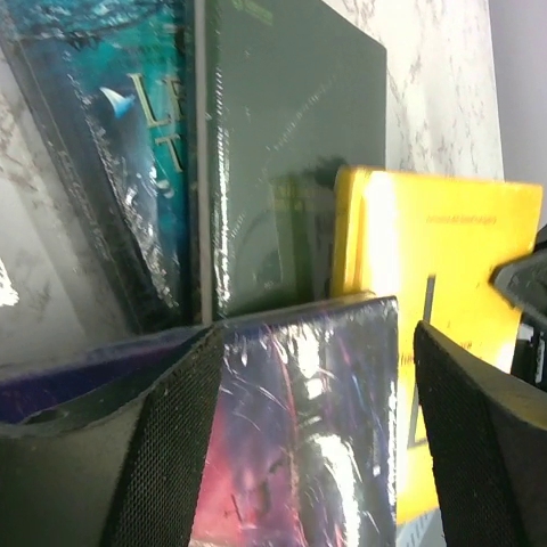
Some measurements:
**Question:** Which gripper side, left or right, should face the blue book located at <98, 67> for a sideways push, as the camera sees it?
**Answer:** left

**Question:** Sorting the image centre and the blue book located at <98, 67> by x ascending, which comes first, the object or the centre?
**Answer:** the object

**Question:** Dragging both straight at the camera, does the blue book located at <98, 67> reach it before the yellow book located at <419, 238>?
**Answer:** yes

**Question:** Supposing the image were spun a quarter turn four times, would the dark green book located at <287, 80> lie to the right or left of the yellow book located at <419, 238>?
**Answer:** left

**Question:** In a mirror-image copy of this photo, is the dark green book located at <287, 80> to the right or left of the yellow book located at <419, 238>?
**Answer:** right

